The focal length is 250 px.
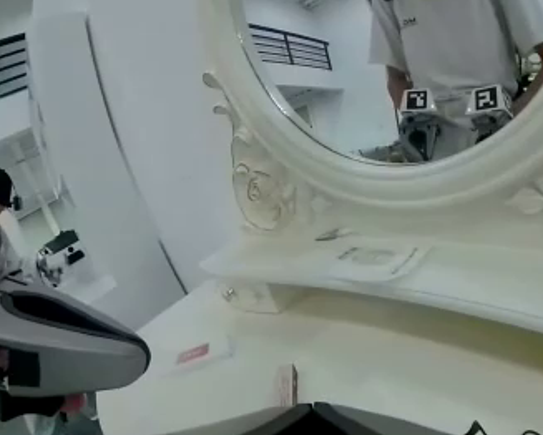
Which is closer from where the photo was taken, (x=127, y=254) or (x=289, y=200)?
(x=289, y=200)

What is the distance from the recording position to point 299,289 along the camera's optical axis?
41.3 centimetres

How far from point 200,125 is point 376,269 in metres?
0.485

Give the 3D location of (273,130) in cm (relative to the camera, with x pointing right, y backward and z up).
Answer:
(0.1, -38.9, 13.2)

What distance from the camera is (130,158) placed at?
984mm

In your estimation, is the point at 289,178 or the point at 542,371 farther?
the point at 289,178

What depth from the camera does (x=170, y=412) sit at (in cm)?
25.4

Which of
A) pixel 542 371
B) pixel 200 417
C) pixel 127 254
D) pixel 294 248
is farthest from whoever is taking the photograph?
pixel 127 254

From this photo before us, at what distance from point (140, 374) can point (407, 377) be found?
0.244m

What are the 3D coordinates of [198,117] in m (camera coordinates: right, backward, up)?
(-0.162, -0.563, 0.223)

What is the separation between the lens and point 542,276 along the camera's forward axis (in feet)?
0.483

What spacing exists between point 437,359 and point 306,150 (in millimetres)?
320

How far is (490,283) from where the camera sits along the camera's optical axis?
0.169 metres

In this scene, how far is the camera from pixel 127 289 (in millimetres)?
991

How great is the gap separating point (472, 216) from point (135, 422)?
0.498 meters

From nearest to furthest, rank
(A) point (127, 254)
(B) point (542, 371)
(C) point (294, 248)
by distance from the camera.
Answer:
1. (B) point (542, 371)
2. (C) point (294, 248)
3. (A) point (127, 254)

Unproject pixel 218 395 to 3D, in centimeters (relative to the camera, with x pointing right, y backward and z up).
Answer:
(-7.5, -26.0, -21.4)

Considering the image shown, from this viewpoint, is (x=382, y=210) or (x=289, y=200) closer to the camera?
(x=382, y=210)

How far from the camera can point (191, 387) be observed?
28.7 cm

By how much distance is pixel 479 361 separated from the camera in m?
0.177

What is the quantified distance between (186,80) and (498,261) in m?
0.650

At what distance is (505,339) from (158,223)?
1.124 metres

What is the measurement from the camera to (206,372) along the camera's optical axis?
30.8cm
